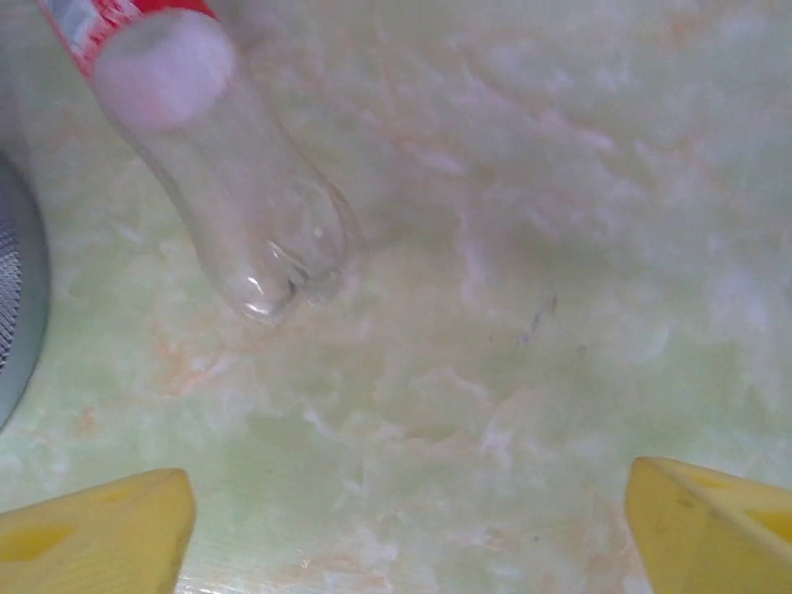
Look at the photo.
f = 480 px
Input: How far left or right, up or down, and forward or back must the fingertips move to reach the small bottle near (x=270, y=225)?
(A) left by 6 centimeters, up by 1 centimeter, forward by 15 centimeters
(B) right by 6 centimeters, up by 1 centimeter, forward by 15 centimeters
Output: A
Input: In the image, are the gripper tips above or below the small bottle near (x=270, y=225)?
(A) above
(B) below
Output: B
